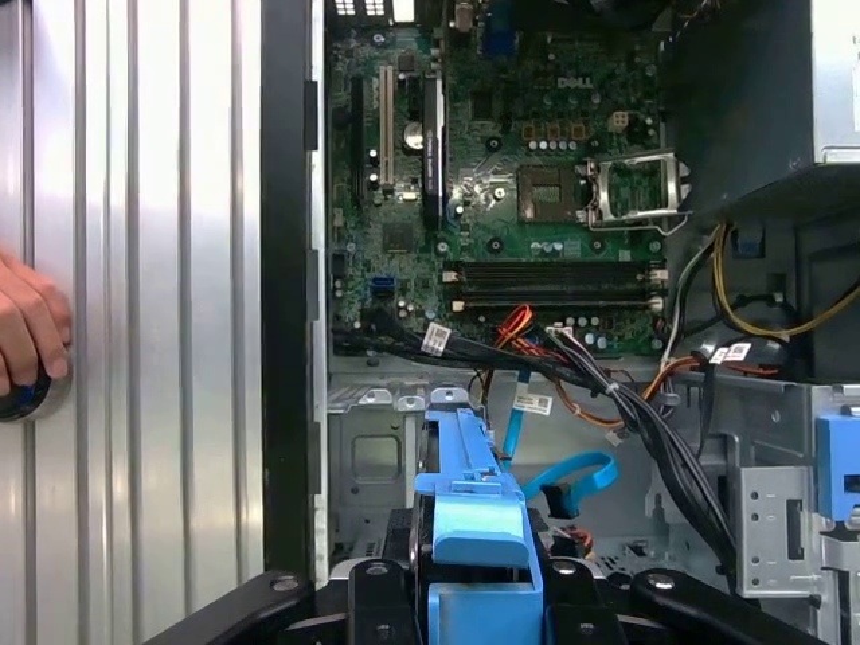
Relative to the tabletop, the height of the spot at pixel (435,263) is 1.5 centimetres.
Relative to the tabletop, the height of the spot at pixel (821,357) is 3.1 centimetres.
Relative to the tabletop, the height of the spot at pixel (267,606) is 30.5 centimetres.
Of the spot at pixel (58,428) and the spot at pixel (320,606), the spot at pixel (58,428) is lower.
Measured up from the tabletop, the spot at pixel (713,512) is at 11.9 centimetres.
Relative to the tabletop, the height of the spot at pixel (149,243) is 0.0 centimetres.
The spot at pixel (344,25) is 2.0 centimetres above the tabletop.
